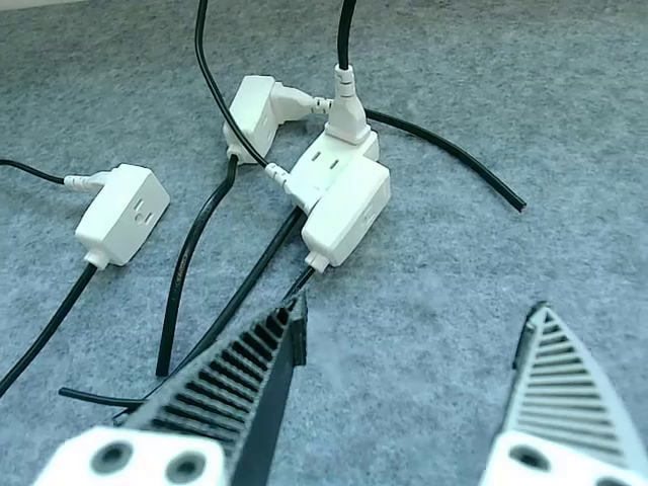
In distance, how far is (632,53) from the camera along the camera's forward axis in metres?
0.275

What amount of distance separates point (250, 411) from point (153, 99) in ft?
0.936

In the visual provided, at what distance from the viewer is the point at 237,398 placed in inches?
3.59

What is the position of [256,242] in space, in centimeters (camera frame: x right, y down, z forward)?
(-3.5, -0.1, 23.7)

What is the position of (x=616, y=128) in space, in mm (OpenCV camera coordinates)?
(156, -62, 244)

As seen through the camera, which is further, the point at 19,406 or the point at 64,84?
the point at 64,84

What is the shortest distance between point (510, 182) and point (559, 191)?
2.3 cm

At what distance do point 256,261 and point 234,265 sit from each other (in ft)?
0.038

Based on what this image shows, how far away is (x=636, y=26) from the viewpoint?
0.944ft

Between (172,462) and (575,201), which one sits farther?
(575,201)

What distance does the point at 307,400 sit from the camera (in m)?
0.187

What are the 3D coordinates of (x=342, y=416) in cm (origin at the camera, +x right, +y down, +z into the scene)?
(0.8, 6.8, 18.1)

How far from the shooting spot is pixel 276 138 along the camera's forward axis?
0.277 metres

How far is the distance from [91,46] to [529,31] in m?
0.328

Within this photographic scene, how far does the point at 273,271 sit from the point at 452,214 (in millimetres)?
93

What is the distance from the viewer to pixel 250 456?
0.282ft

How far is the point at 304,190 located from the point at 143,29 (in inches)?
9.93

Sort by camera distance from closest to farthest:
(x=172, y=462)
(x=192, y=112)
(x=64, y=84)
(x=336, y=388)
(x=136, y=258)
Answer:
(x=172, y=462) → (x=336, y=388) → (x=136, y=258) → (x=192, y=112) → (x=64, y=84)

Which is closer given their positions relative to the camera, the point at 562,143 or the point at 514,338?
the point at 514,338

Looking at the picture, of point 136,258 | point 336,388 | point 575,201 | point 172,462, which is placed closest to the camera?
point 172,462

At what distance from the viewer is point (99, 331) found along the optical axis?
0.724 feet

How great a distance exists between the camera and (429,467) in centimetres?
16.6

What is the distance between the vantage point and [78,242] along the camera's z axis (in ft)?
0.839
